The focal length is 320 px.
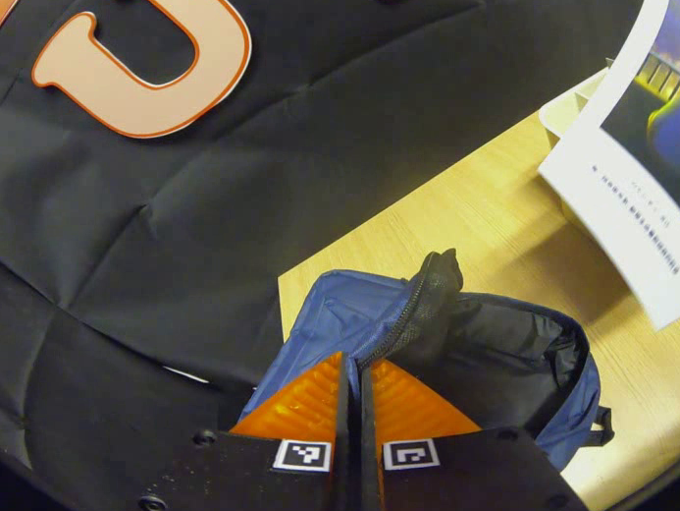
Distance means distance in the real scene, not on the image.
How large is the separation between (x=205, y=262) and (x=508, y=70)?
0.736 metres

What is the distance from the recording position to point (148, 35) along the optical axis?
0.830 feet

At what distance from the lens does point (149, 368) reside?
0.530 metres

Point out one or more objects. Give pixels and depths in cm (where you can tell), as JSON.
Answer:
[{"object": "blue schoolbag", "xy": [502, 356]}, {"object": "wooden table", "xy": [464, 198], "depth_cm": 54.3}]

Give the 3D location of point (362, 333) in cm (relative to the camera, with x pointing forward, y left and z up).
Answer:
(37.1, -2.7, -10.8)

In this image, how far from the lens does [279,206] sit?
56.4cm

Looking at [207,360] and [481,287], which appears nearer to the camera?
[481,287]

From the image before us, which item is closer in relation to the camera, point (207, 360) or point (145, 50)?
point (145, 50)

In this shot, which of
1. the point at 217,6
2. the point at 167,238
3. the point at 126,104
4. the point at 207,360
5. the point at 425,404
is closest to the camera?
the point at 425,404

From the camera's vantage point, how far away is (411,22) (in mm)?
330

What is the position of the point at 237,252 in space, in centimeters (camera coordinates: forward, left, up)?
(61.5, 20.7, 0.5)

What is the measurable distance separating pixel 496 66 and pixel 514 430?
0.613 meters

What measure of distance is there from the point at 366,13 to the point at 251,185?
1.199 ft

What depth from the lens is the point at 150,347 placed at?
54.4 centimetres

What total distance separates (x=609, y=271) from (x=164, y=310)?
765 mm

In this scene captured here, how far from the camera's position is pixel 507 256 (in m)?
0.429

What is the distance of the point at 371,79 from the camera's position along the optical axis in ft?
1.320

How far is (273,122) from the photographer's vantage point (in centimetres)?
42.8
